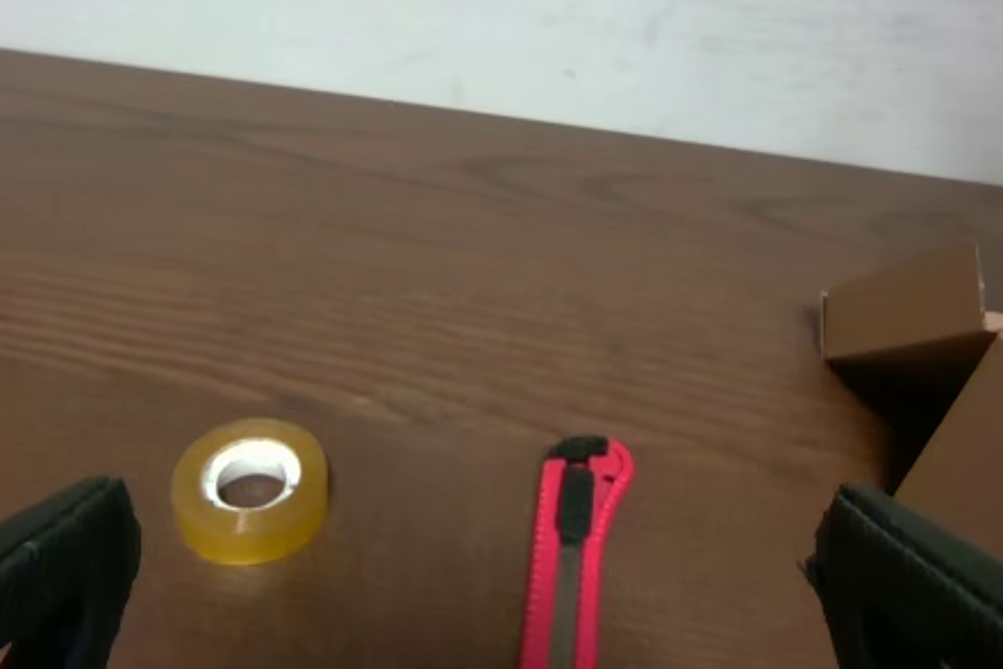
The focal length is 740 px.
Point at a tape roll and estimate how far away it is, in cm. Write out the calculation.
Location: (246, 449)
Edges: (171, 491), (326, 491)
Span in pixels = 326 - 171 = 155 px
Actual span ≈ 5.6 cm
Distance = focal length × actual span / span in pixels = 740 × 5.6 / 155 = 26.7 cm
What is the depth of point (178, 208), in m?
0.457
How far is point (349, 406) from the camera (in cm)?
33.4
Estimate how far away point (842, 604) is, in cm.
9.0
